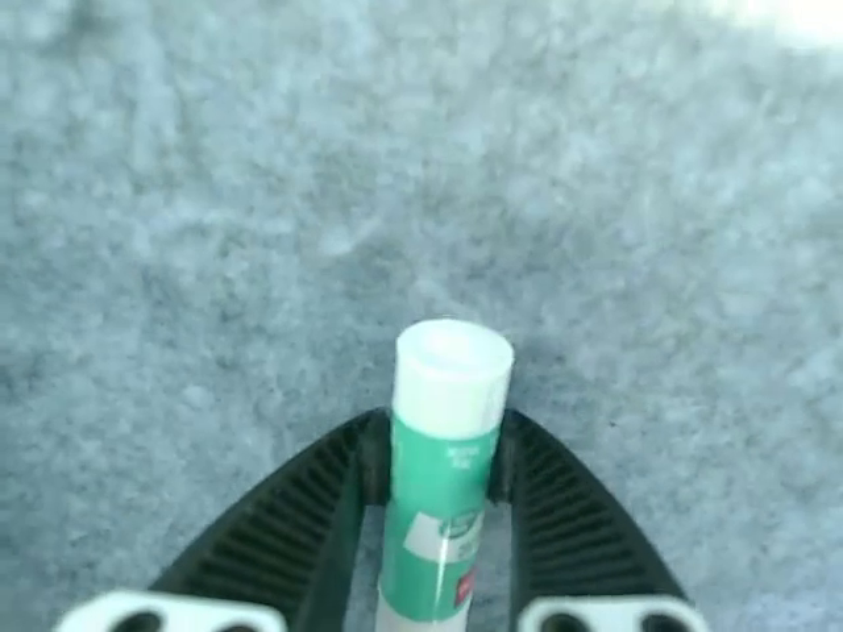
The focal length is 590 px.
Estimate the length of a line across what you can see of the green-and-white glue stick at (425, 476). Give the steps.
Physical span ≈ 1.7 cm
Edge pixels: (392, 474), (486, 481)
Span in pixels = √((486 − 392)² + (481 − 474)²) = 94 px
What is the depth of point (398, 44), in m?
0.088
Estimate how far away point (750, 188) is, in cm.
9.7
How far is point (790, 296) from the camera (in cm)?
10.5
